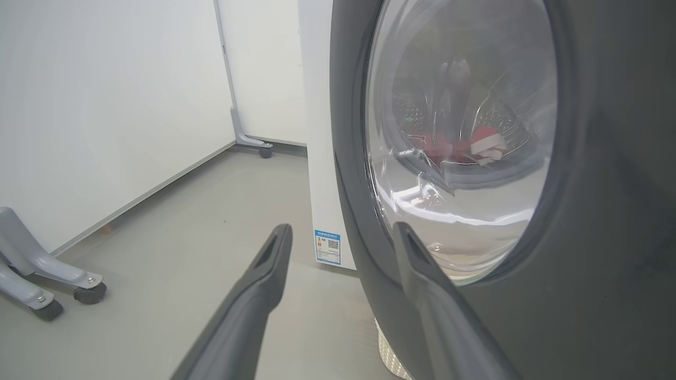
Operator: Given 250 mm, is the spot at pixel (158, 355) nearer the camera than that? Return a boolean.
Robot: False
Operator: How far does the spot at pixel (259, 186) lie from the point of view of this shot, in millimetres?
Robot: I'd say 1003 mm.
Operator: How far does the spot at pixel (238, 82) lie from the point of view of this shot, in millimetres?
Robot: Maybe 1053 mm.
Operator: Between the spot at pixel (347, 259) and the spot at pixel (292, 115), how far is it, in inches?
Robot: I'd say 27.0 in.
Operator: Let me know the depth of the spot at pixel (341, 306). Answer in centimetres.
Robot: The depth is 57.1 cm.
